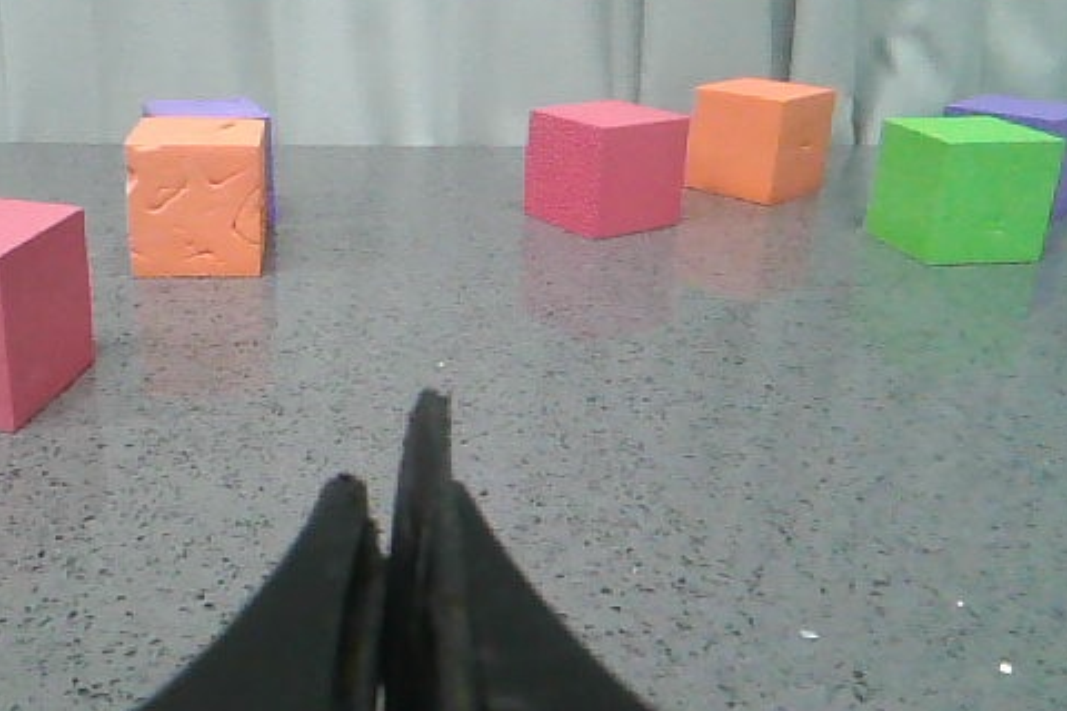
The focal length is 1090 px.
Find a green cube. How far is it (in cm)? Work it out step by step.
Position in the image: (965, 185)
Edge pixels: (950, 263), (978, 117)
Span in pixels = √((978 - 950)² + (263 - 117)²) = 149 px
Real span ≈ 7.7 cm
Distance from the camera = focal length · real span / span in pixels = 1090 · 7.7 / 149 = 56.3 cm
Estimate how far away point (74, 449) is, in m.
0.348
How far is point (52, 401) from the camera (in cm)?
38.0
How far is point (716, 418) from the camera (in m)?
0.375
